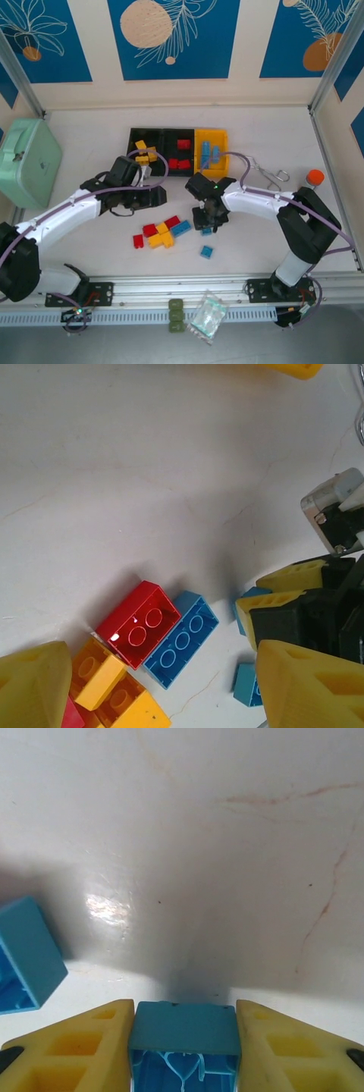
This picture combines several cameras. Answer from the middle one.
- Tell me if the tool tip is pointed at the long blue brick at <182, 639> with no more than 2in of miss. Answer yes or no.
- no
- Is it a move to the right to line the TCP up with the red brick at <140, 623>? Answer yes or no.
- no
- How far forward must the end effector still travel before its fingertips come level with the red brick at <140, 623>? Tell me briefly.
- Roughly 3.3in.
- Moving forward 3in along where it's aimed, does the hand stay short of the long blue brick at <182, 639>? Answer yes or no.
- yes
